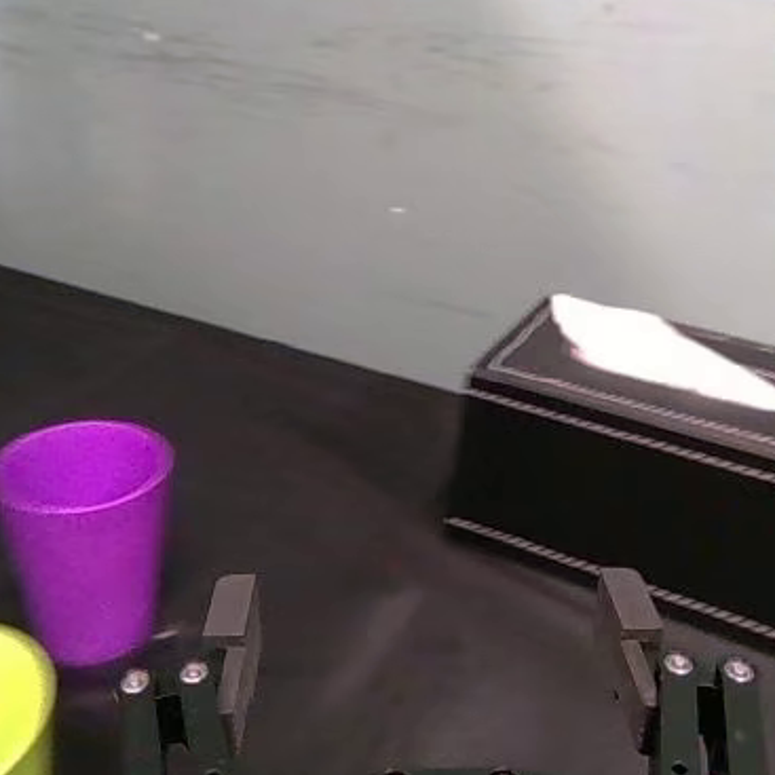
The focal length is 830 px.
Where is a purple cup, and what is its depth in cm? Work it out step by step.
Position in the image: (79, 490)
Edges: (65, 426), (137, 646)
Apparent size = sqrt((137 - 65)^2 + (646 - 426)^2) = 231 px
Actual size ≈ 9.5 cm
Depth = focal length * actual size / apparent size = 830 * 9.5 / 231 = 34.1 cm
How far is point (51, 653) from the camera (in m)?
0.329
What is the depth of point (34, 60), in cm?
99.3
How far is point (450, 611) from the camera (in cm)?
37.1
